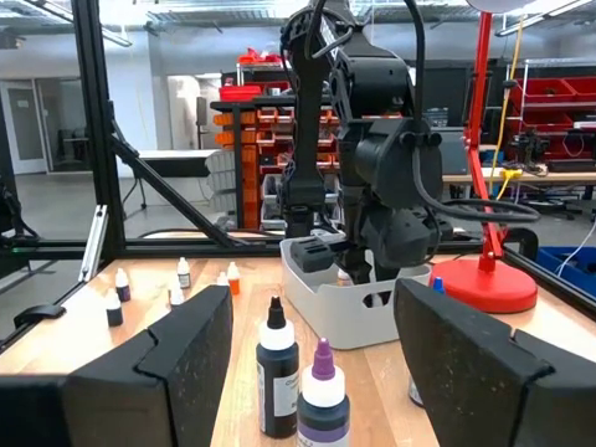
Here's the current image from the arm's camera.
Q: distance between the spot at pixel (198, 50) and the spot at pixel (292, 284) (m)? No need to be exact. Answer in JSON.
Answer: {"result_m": 5.1}
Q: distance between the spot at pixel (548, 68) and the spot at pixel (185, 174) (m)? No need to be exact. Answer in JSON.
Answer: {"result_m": 4.2}
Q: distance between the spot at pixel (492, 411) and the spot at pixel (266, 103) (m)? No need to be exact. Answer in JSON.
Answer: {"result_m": 2.6}
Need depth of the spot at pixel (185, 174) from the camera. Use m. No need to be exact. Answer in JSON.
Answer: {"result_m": 3.7}
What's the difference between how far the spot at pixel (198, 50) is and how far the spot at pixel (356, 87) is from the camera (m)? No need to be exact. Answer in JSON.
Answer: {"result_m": 4.6}
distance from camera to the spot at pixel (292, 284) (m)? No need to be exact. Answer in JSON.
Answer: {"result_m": 0.5}
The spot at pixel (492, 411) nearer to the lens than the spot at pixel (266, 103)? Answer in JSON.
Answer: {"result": true}
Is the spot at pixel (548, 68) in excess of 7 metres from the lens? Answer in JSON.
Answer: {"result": false}
